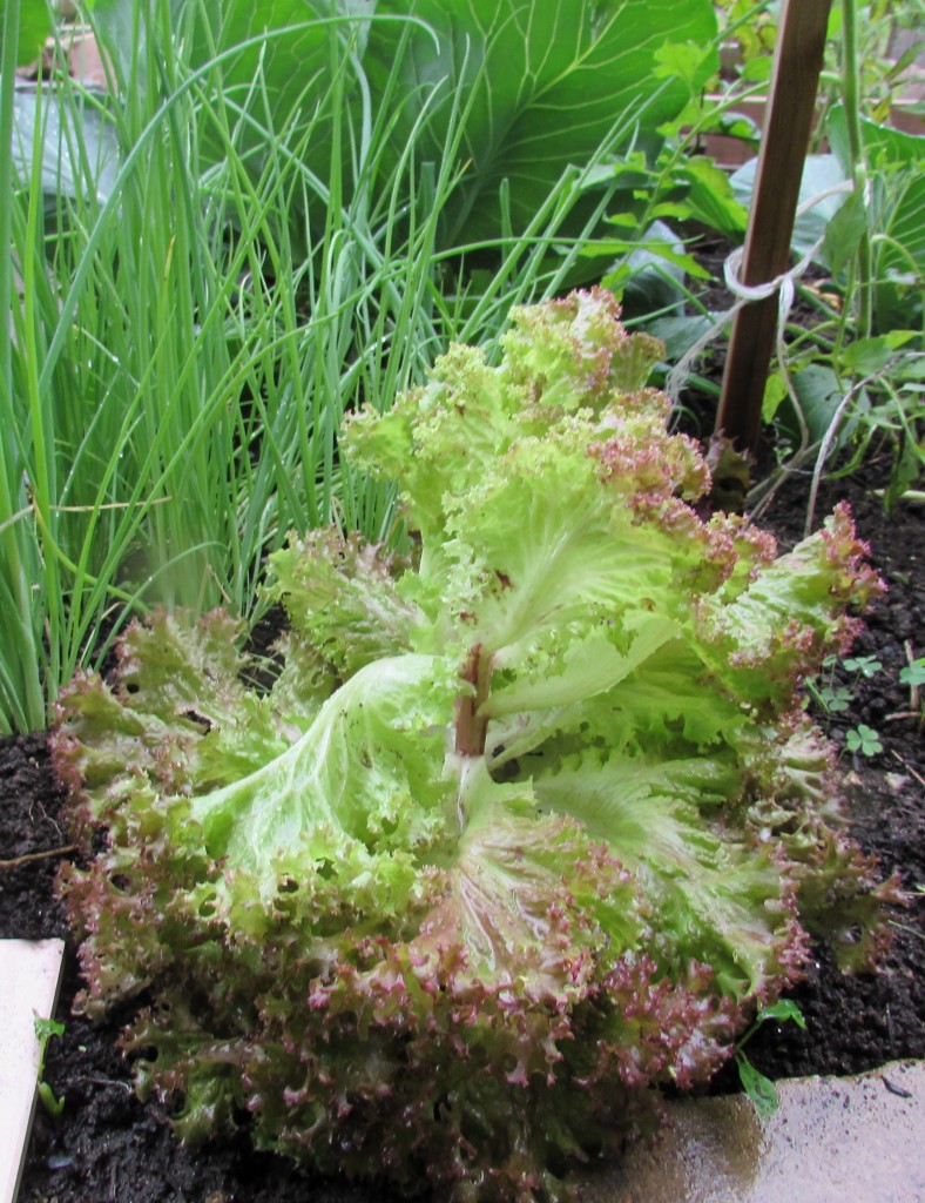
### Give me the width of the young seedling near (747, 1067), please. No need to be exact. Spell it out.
Three centimetres.

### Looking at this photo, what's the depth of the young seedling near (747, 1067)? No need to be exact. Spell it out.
Fifty-four centimetres.

